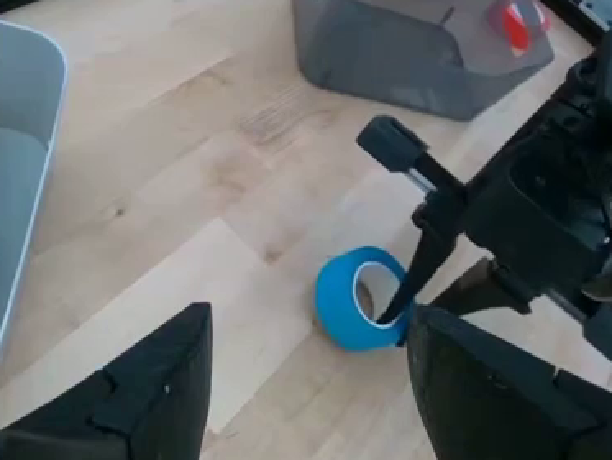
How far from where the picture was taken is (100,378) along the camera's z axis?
70 millimetres

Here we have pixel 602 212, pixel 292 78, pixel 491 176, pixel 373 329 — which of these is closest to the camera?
pixel 602 212

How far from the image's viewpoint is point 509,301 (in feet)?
0.990

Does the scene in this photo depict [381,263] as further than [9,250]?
Yes

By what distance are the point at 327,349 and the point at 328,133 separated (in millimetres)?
171

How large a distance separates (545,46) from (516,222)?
26.5 cm

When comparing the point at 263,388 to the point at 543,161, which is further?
the point at 263,388

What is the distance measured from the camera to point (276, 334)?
32.2 centimetres

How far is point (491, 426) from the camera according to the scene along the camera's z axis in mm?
78

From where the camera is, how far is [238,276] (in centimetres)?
32.9

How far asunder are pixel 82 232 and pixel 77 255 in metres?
0.015

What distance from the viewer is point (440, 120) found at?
18.98 inches

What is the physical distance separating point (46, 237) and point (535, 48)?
41.1 centimetres

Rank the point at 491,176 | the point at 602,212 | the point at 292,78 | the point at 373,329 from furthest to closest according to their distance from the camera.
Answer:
1. the point at 292,78
2. the point at 373,329
3. the point at 491,176
4. the point at 602,212

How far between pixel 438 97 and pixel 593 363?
0.239 metres

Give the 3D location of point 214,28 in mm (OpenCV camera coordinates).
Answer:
(-74, -162, 421)

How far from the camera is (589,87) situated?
0.262 meters

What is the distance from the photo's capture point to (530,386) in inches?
2.86

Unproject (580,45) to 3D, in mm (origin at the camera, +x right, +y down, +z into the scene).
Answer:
(321, -218, 654)

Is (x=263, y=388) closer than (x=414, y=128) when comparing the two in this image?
Yes

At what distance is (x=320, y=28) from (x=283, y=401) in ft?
0.873

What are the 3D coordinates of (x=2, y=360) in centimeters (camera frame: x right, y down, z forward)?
(-14.5, 6.3, 24.1)

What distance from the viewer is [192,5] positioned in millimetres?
423
